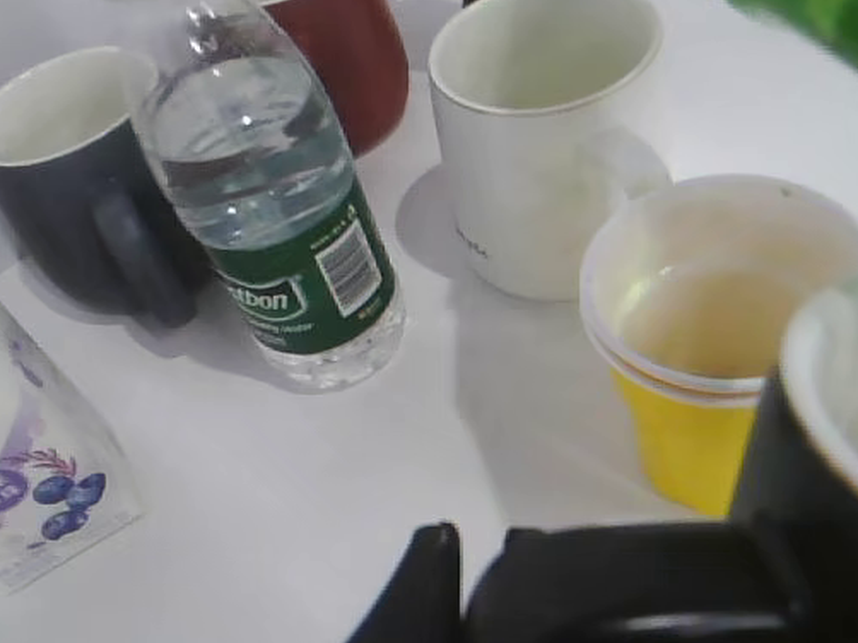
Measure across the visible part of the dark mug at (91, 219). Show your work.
Real span ≈ 11.0 cm
Edge pixels: (33, 67), (127, 313)
Apparent span = √((127 - 33)² + (313 - 67)²) = 263 px
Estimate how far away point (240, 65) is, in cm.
24.1
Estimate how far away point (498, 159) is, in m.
0.289
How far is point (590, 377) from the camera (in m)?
0.307
